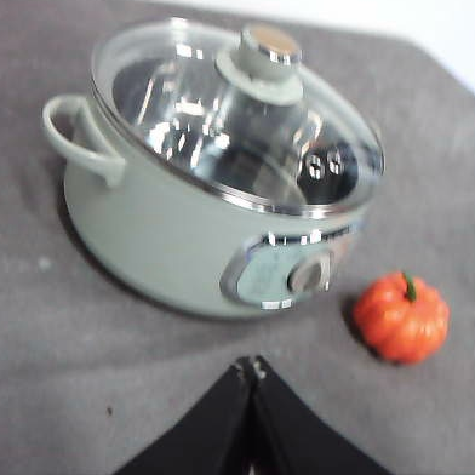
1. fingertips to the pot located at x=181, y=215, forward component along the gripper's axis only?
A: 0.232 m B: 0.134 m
A
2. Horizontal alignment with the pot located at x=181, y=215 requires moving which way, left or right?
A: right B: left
B
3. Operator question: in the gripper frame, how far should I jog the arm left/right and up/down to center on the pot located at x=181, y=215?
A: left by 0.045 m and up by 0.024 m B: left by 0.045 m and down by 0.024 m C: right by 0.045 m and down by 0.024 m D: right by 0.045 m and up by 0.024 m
B
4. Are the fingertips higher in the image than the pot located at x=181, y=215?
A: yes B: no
B
